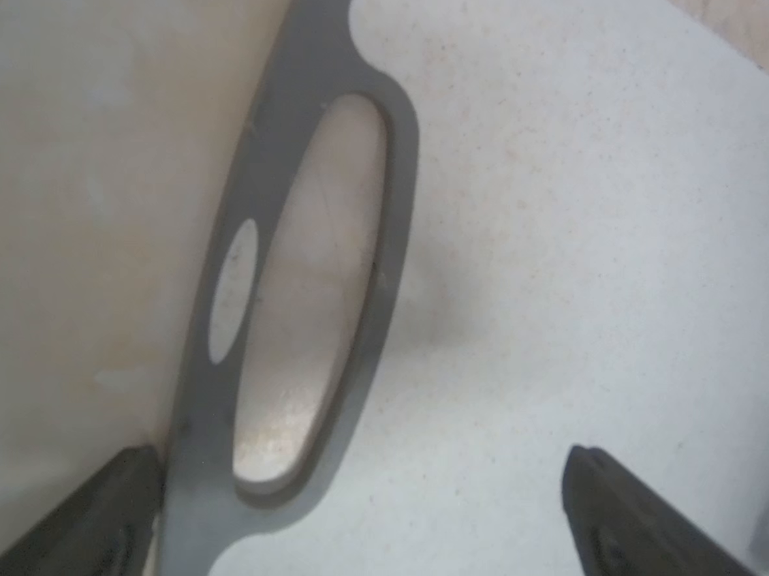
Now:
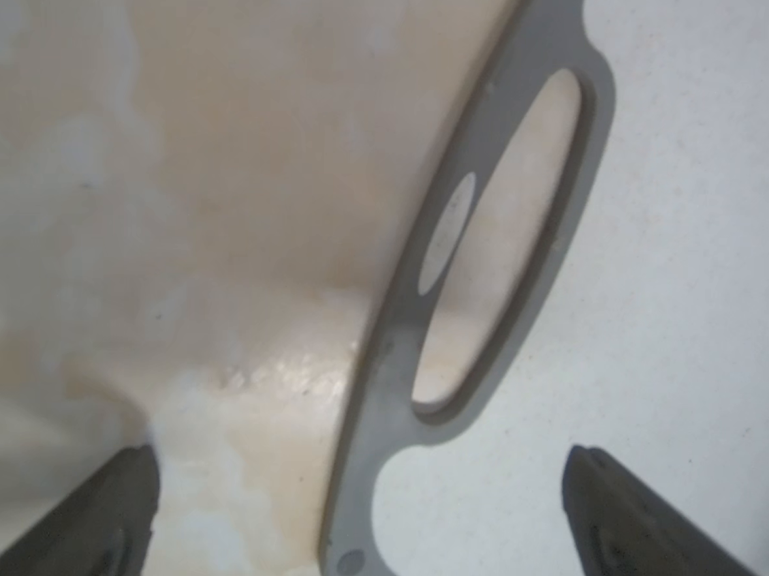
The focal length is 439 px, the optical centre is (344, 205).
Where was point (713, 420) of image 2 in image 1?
[636, 442]
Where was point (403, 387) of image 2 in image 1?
[219, 471]
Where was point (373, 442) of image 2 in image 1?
[189, 540]
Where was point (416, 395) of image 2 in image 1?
[244, 476]
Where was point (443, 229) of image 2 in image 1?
[235, 285]
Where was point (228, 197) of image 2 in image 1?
out of view
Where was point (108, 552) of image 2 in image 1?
on the gripper
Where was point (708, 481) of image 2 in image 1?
hidden
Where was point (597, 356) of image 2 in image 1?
[469, 394]
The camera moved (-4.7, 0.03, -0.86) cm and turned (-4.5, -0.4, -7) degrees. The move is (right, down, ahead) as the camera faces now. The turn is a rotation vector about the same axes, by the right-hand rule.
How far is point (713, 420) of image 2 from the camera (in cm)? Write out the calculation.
Same point in image 1: (636, 442)
Lens distortion: small, but non-square pixels can throw off triangulation
Depth ≈ 16.5 cm
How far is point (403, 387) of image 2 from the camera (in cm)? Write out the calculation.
Same point in image 1: (219, 471)
Lens distortion: small, but non-square pixels can throw off triangulation
Depth ≈ 11.0 cm
